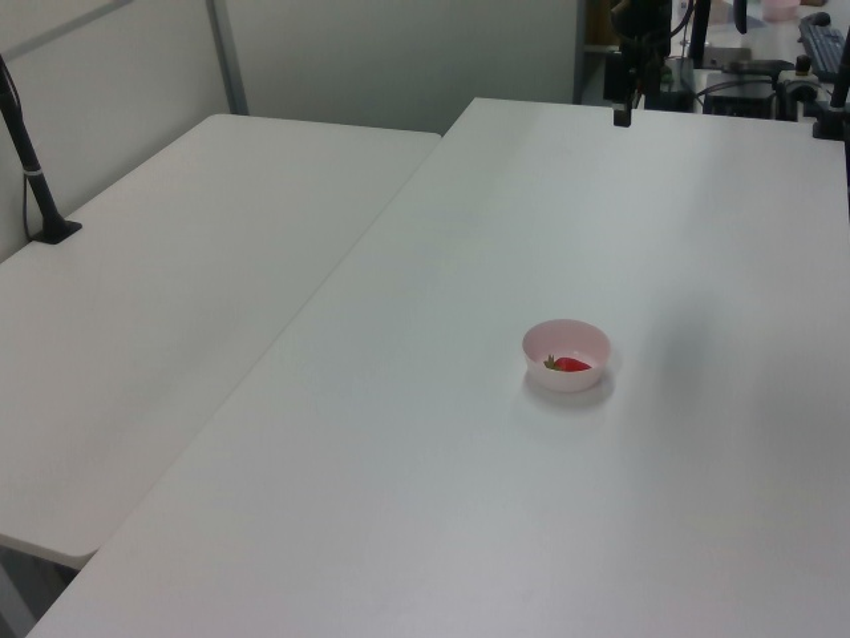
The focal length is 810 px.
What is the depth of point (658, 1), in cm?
94.3
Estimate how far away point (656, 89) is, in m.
1.082
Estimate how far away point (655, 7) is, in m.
0.946
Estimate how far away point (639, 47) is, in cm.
98.4
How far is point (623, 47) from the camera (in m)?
0.985
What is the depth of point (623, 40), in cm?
97.9
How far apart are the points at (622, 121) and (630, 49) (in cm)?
8.8
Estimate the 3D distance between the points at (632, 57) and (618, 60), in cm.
2.9
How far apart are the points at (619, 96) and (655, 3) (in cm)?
11.0
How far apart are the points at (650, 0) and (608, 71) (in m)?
0.089
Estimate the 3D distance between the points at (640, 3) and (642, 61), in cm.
7.4
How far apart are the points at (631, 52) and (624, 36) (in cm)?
2.0
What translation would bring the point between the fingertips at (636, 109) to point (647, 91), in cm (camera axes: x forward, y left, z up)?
2.4, -2.1, 3.1
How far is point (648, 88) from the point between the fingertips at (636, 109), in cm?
4.5
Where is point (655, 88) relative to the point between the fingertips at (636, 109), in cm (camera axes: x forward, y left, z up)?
1.5, -2.9, 3.2
